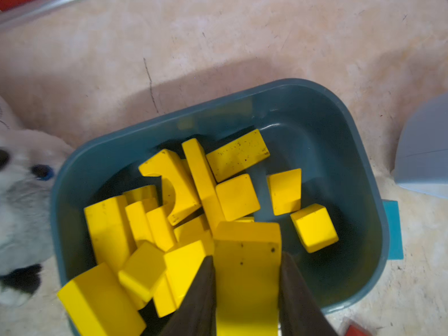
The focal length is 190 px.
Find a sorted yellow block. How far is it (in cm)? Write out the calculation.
Position in the image: (237, 196)
Edges: (220, 203), (254, 191)
Size in the image = sqrt((254 - 220)^2 + (203 - 191)^2) = 36 px
Actual size ≈ 2.9 cm
Depth = focal length * actual size / size in the image = 190 * 2.9 / 36 = 15.3 cm
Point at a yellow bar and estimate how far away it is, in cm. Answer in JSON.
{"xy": [247, 290], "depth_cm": 7.9}
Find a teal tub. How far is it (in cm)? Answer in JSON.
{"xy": [310, 126], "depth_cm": 19.9}
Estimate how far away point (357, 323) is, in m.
0.197
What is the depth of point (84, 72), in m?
0.230
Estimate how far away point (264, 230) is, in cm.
8.6
